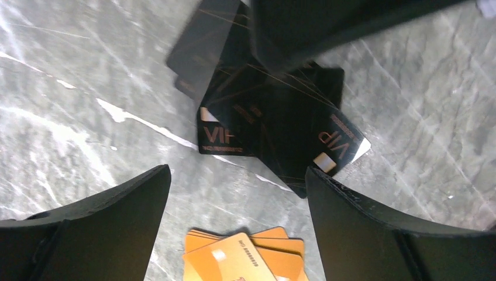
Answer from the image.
Query: How far off is the black card at column 288, row 125 from the hand's fingertips, in meters?
Result: 0.041 meters
